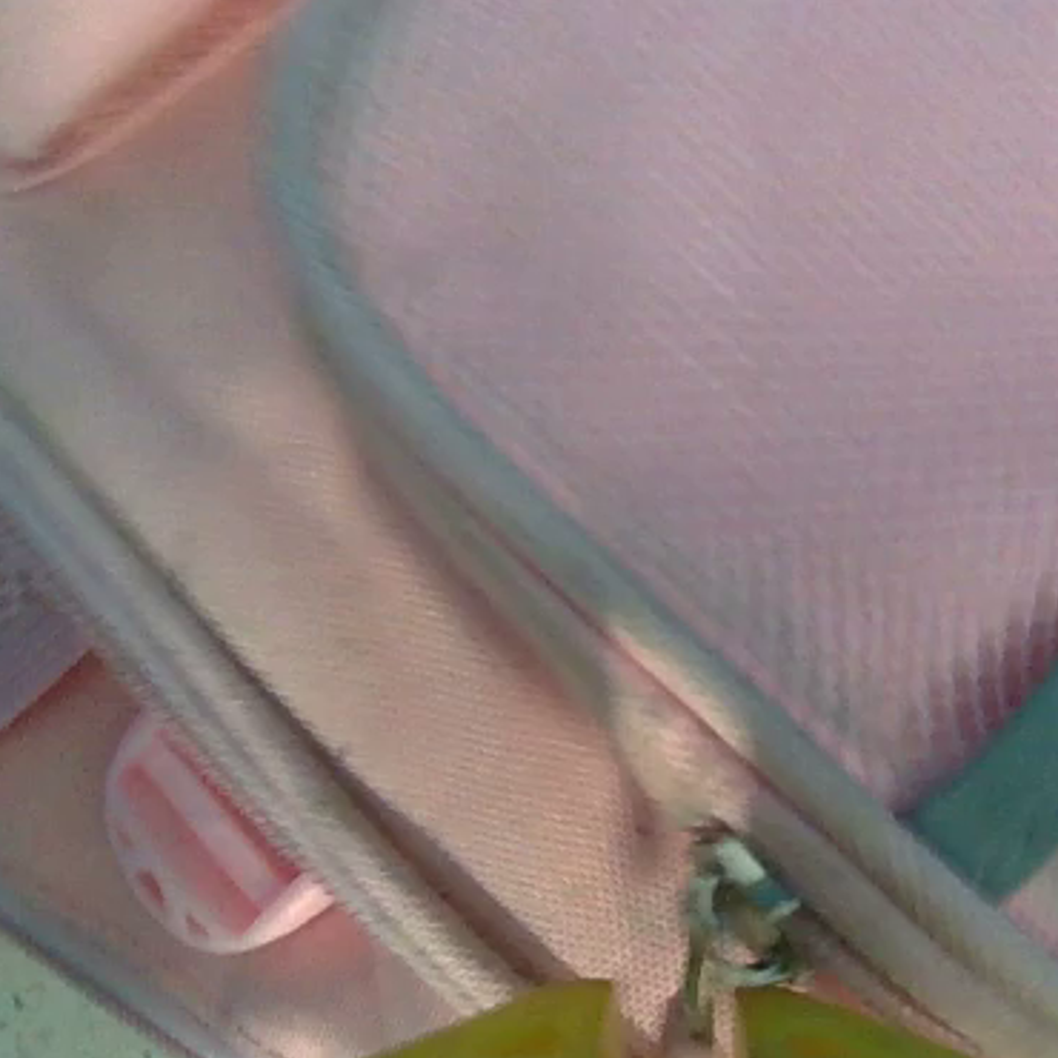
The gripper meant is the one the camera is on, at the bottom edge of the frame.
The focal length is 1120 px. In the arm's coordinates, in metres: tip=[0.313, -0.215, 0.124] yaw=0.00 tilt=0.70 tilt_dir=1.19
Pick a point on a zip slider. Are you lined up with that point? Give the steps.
Zip slider: pixel (733, 925)
Spot straight below the gripper: (669, 1045)
Gap right in the image ≈ 0.004 m
Gap up in the image ≈ 0.010 m
Image right, in the arm's axes = (cos(yaw), sin(yaw)) = (cos(0.00), sin(0.00)) = (1.000, 0.000)
Image up, in the arm's axes = (-sin(yaw), cos(yaw)) = (0.000, 1.000)
Move = gap right × image right + gap up × image up = 0.004 × (1.000, 0.000) + 0.010 × (0.000, 1.000) = (0.004, 0.010) m
New position = tip + move = (0.313, -0.215) + (0.004, 0.010) = (0.317, -0.205) m
Length of the move = √(0.004² + 0.010²) = 0.011 m
Lined up (within 0.02 m)? 0.011 < 0.02, so yes
